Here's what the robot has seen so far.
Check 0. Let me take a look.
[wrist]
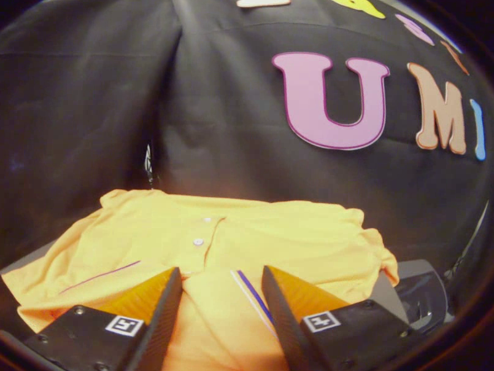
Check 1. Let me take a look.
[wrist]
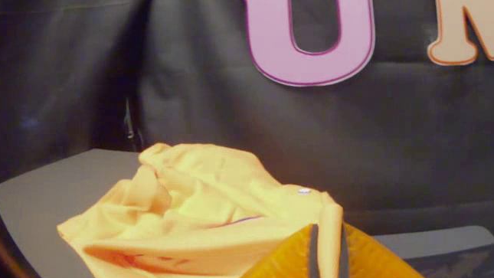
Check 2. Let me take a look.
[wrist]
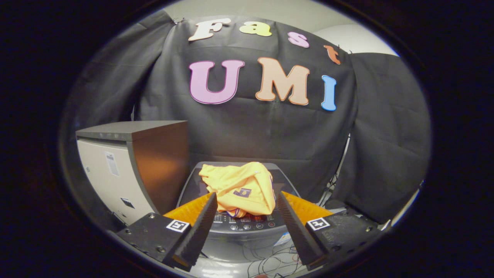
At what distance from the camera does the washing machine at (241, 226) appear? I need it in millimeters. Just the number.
234
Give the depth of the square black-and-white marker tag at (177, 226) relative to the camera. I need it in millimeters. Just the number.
57
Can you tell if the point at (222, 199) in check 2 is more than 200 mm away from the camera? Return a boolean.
true
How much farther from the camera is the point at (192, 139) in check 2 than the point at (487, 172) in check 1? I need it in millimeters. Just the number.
280
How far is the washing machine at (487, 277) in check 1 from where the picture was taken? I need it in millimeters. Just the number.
174
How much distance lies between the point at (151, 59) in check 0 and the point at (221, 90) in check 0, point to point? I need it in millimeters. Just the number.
243
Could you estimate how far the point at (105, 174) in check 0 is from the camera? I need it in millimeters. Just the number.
418
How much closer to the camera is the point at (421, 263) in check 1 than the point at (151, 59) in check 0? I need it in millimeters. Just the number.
152
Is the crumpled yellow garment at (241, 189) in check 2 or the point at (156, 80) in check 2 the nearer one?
crumpled yellow garment at (241, 189) in check 2
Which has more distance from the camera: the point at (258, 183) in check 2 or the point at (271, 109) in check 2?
point at (271, 109) in check 2
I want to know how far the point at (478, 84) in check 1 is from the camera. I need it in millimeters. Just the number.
328
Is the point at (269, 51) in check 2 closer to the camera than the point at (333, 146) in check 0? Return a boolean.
false
